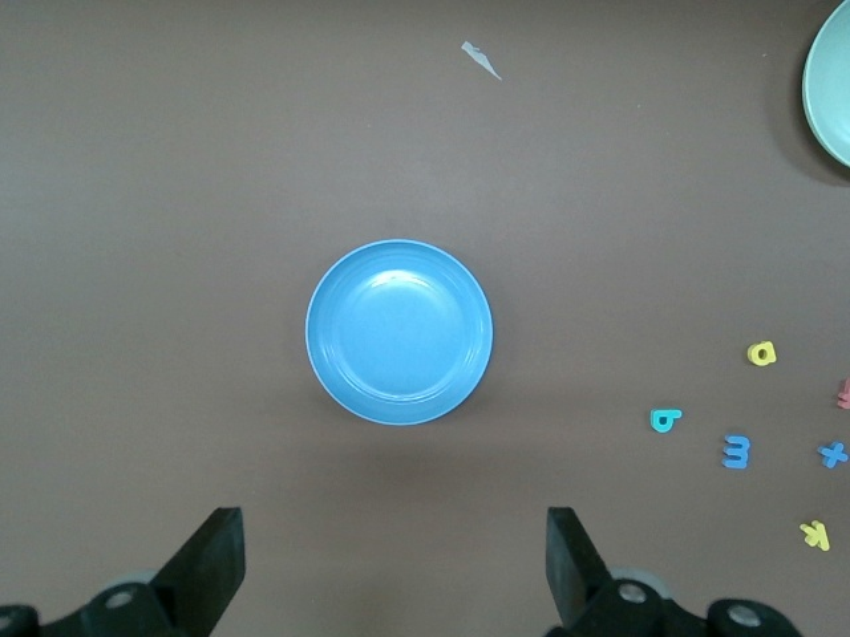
**distance camera the blue plate at column 399, row 332
1. 37 cm
2. 56 cm**
2

**Determine the physical width of the blue plate at column 399, row 332.
1. 11 cm
2. 20 cm**
2

